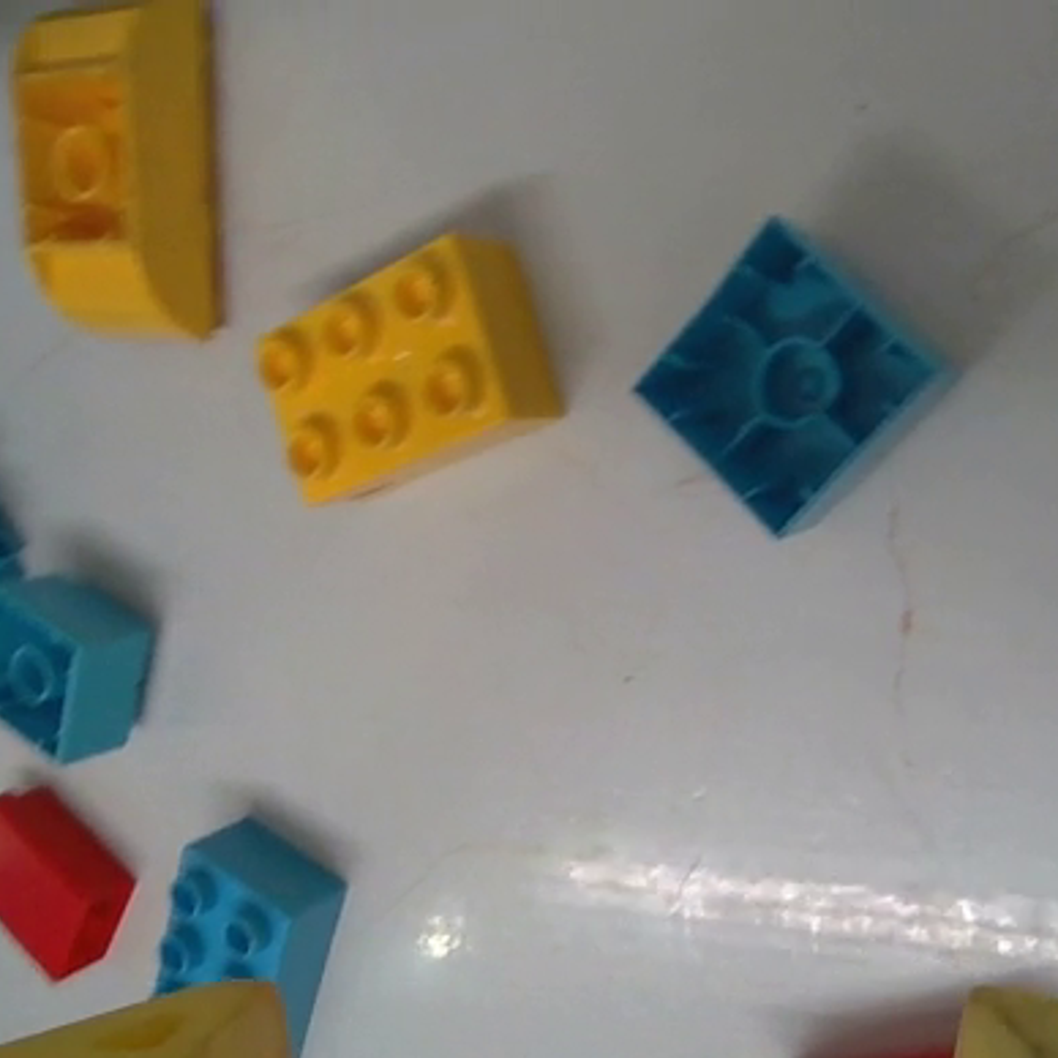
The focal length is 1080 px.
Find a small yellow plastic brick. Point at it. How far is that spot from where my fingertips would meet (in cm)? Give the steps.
Where the fingertips would meet: at (623, 1037), depth ≈ 9.4 cm
Small yellow plastic brick: at (410, 369), depth ≈ 17.9 cm
Ahead = object depth - fingertip depth = 17.9 - 9.4 = 8.5 cm
Right of the fingertips ≈ -3.4 cm
Down from the fingertips ≈ -8.1 cm
Distance = √(ahead² + right² + down²) = √(8.5² + (-3.4)² + (-8.1)²) = 12.2 cm
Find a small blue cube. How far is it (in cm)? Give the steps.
Position in the image: (792, 380)
Edges: (702, 310), (875, 459)
Span in the image = √((875 - 702)² + (459 - 310)²) = 228 px
Real span ≈ 3.3 cm
Depth = focal length · real span / span in the image = 1080 · 3.3 / 228 = 15.6 cm
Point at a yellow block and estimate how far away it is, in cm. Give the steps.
Position in the image: (113, 83)
Edges: (20, 174), (210, 167)
Span in the image = √((210 - 20)² + (174 - 167)²) = 190 px
Real span ≈ 3.7 cm
Depth = focal length · real span / span in the image = 1080 · 3.7 / 190 = 21.0 cm
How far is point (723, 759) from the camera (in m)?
0.190
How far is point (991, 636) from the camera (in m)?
0.165
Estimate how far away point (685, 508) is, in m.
0.183
